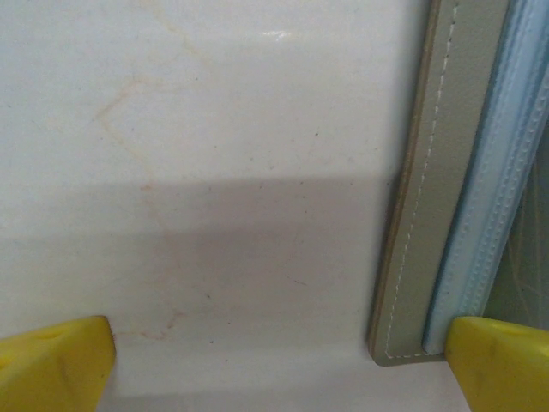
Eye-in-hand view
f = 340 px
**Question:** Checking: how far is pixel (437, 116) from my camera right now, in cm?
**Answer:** 7.1 cm.

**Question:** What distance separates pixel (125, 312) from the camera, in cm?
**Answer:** 8.8 cm.

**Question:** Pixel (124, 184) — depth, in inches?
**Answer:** 3.0 in.

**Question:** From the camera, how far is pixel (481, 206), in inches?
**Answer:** 3.1 in.

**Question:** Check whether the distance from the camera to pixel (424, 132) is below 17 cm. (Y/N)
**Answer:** Y.

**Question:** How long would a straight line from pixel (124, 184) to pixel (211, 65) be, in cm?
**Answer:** 3.3 cm.

